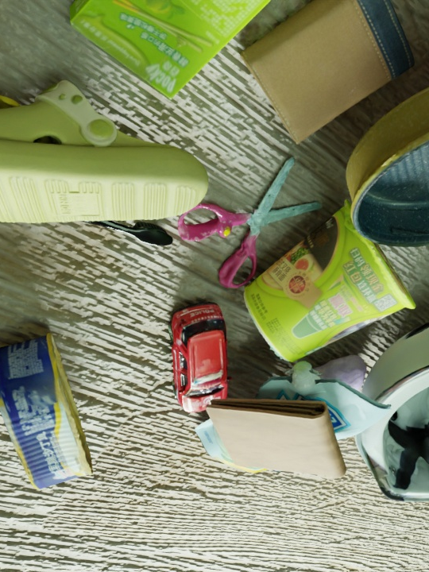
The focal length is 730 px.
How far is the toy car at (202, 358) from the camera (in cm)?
66.7
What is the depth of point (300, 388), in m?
0.684
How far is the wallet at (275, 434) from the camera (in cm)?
67.4
